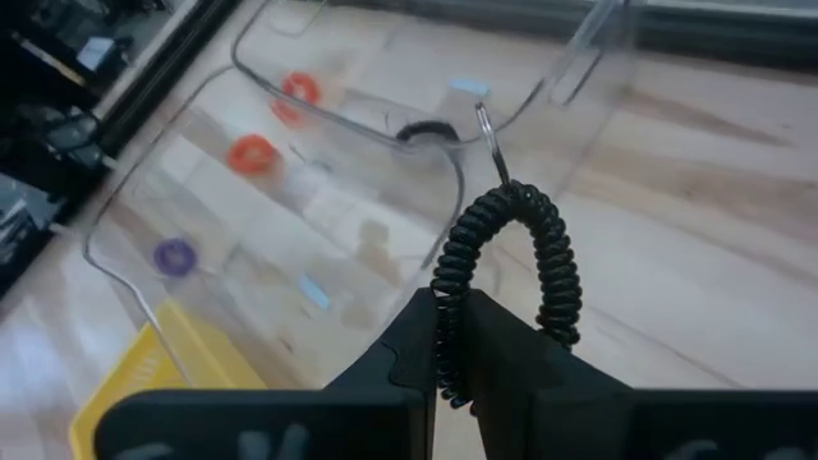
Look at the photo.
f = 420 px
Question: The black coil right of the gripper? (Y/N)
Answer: Y

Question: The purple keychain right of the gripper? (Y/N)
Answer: N

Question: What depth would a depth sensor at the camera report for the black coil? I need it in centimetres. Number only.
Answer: 10.0

